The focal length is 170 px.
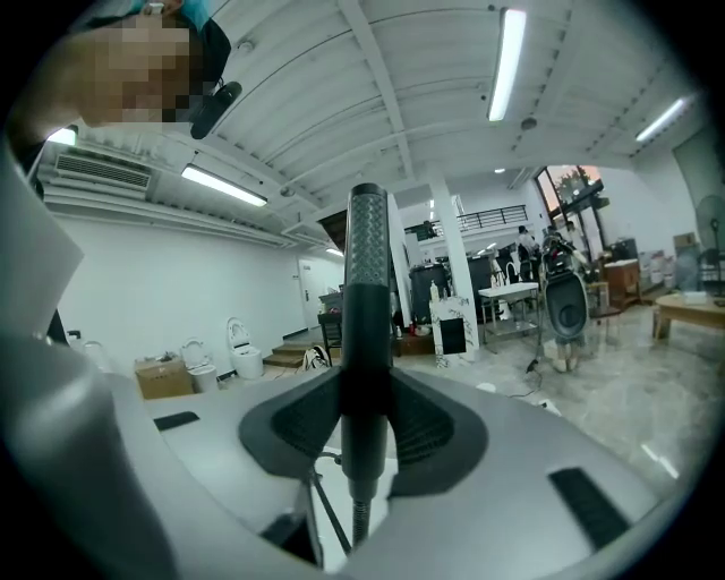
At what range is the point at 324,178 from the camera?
7.619 ft

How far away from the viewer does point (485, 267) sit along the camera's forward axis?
7.424 feet

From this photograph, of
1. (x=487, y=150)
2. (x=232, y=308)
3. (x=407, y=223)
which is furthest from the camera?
(x=407, y=223)

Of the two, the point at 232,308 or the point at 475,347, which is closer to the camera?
the point at 475,347

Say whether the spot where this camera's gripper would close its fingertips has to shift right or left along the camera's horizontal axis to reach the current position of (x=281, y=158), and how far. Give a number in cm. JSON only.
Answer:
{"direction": "left", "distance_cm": 102.6}

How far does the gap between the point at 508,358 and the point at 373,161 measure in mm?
3112

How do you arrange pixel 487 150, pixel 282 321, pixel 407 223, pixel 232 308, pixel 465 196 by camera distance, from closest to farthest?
pixel 487 150 < pixel 232 308 < pixel 282 321 < pixel 465 196 < pixel 407 223

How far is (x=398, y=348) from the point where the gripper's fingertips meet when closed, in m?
2.567

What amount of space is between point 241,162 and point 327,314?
217.2cm

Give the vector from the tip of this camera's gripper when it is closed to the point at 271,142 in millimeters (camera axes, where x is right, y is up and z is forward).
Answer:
(-1032, 1676, 1310)

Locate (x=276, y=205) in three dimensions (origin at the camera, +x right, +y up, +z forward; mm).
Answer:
(-1577, 1478, 2706)

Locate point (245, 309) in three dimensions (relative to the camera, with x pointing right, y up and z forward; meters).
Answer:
(-2.240, -0.419, 2.814)

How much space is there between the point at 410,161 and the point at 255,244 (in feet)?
10.888

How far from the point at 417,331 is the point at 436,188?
2.174 meters

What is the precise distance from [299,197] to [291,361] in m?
2.673

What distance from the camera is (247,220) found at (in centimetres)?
285.4

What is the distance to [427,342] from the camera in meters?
2.323

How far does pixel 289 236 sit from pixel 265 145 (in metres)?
2.120

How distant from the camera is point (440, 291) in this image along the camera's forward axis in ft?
7.511

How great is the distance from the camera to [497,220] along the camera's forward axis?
627.6 centimetres

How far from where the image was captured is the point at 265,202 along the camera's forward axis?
6.651 ft

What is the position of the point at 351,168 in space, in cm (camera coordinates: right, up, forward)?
(-18.8, 175.4, 220.5)

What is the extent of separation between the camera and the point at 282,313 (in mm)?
3685

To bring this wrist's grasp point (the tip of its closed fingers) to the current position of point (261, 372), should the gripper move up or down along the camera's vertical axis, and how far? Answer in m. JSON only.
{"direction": "down", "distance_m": 1.324}

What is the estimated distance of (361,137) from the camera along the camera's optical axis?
5.441 feet

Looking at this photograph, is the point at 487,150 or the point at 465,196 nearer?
the point at 487,150

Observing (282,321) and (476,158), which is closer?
(476,158)
